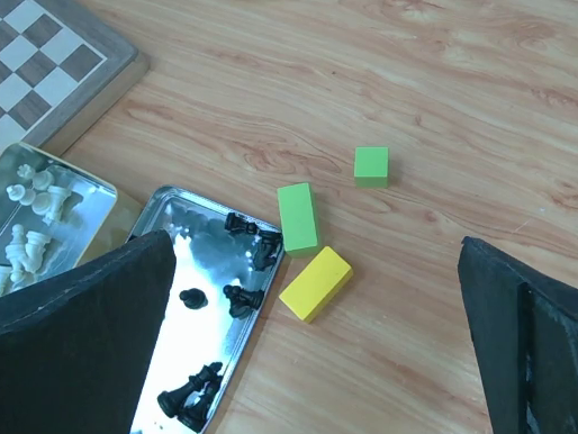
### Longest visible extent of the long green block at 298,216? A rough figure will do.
5 cm.

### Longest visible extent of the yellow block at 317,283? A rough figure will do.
5 cm.

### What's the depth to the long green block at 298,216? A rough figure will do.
36 cm.

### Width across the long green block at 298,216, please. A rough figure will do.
3 cm.

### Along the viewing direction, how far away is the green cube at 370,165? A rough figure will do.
36 cm.

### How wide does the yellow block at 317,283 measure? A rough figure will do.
3 cm.

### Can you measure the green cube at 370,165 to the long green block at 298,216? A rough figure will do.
7 cm.

